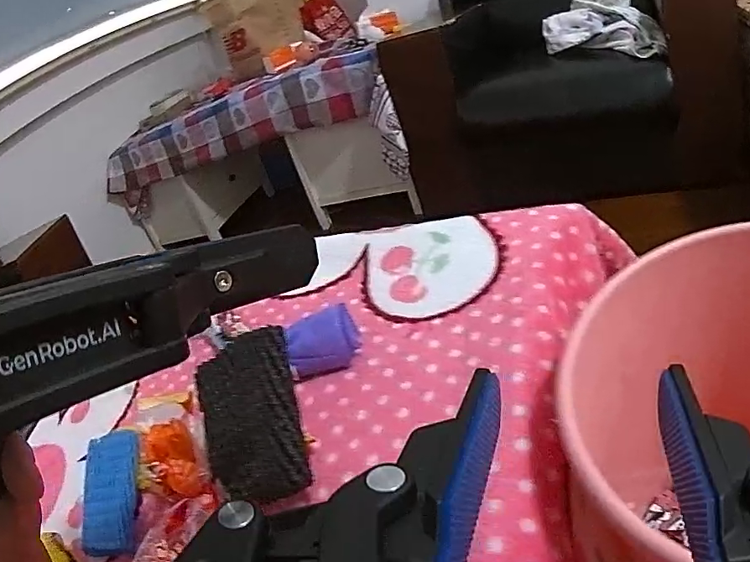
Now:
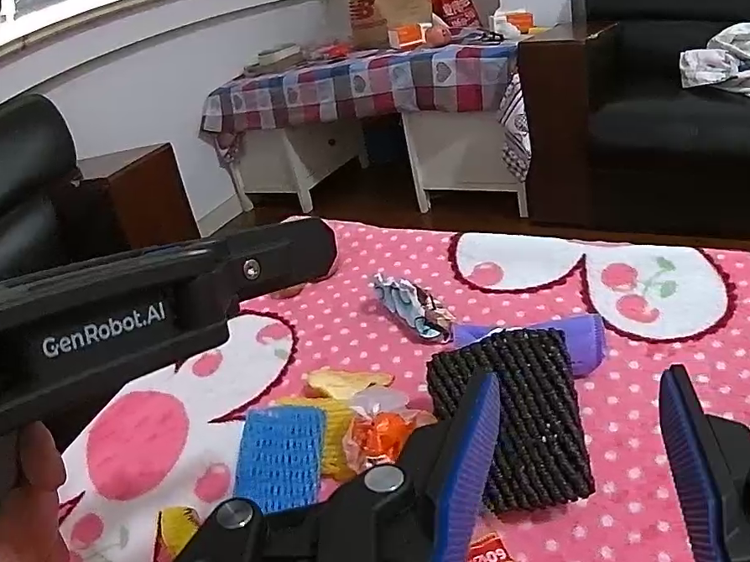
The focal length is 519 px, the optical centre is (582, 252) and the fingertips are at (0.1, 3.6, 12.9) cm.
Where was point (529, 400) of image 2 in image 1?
[251, 398]
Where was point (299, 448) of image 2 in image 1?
[119, 470]
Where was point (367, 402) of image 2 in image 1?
[148, 417]
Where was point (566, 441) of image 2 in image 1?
[282, 434]
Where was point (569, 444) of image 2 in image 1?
[284, 438]
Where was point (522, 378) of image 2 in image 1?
[246, 378]
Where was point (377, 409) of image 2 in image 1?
[152, 422]
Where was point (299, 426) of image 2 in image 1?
[120, 450]
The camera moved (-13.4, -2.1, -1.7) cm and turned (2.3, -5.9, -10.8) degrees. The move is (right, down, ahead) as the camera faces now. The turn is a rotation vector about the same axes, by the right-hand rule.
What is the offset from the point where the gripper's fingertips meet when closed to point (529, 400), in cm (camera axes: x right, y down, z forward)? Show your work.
In image 1: (251, 398)
Lens distortion: too large to triangulate
Estimated depth ≈ 25.4 cm
Right of the camera ≈ -2.7 cm
Down from the camera ≈ 7.5 cm
Offset = (right, down, depth) - fingertips = (-2.7, 7.5, 25.4) - (0.1, 3.6, 12.9) = (-2.8, 3.9, 12.5) cm
Is that point where the fingertips would close? no
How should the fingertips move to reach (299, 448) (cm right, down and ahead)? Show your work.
In image 1: (119, 470)
Lens distortion: too large to triangulate
Estimated depth ≈ 25.0 cm
Right of the camera ≈ -16.3 cm
Down from the camera ≈ 11.2 cm
Offset = (right, down, depth) - fingertips = (-16.3, 11.2, 25.0) - (0.1, 3.6, 12.9) = (-16.4, 7.6, 12.1) cm
Is that point where the fingertips would close? no
